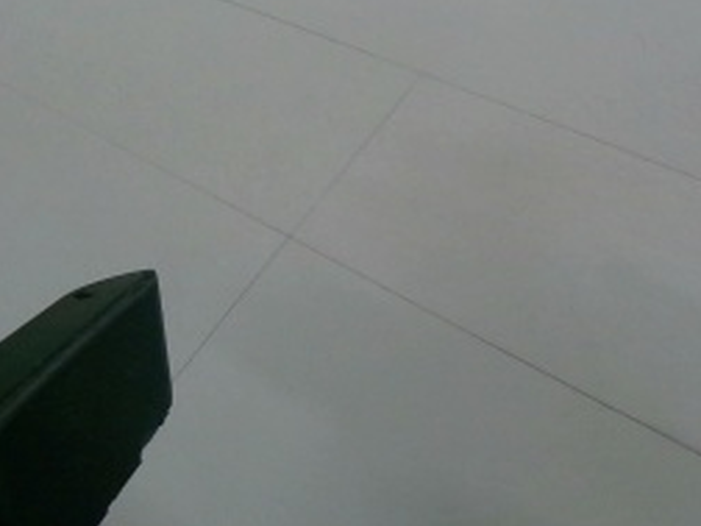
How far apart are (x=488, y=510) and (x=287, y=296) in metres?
0.095

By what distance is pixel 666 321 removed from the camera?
18.3 cm

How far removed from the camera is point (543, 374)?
0.599ft

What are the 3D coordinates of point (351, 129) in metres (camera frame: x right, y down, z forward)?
(0.001, -0.054, 0.245)

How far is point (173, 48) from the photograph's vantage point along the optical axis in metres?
0.287

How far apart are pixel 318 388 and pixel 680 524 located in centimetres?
11.0

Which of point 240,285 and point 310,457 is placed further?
point 240,285

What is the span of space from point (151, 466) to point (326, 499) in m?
0.056

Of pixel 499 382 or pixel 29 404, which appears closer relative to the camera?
pixel 29 404

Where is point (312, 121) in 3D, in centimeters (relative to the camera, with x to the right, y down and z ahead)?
(-1.5, -5.8, 25.0)

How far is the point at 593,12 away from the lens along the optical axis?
0.832 ft

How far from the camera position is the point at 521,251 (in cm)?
20.4

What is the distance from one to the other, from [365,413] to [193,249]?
0.091 meters

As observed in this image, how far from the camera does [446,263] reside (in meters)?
0.207

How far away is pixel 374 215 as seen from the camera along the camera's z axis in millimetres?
222

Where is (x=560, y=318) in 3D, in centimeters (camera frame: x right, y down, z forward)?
(6.8, 1.8, 19.0)

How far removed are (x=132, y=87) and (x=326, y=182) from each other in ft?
0.359

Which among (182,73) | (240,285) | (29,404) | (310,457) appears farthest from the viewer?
(182,73)

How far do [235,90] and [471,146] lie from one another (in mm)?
107

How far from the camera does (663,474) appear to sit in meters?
0.162

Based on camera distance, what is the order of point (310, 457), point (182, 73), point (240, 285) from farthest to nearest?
1. point (182, 73)
2. point (240, 285)
3. point (310, 457)

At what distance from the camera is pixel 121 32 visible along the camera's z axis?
0.299m

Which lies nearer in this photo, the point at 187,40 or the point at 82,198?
the point at 82,198
